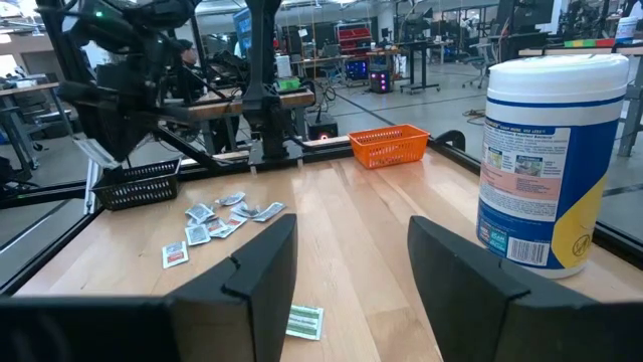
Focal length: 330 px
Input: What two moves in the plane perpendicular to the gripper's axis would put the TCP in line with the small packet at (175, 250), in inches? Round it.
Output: Left 9 in, then down 8 in.
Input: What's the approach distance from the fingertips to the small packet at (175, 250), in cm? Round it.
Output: Approx. 30 cm.
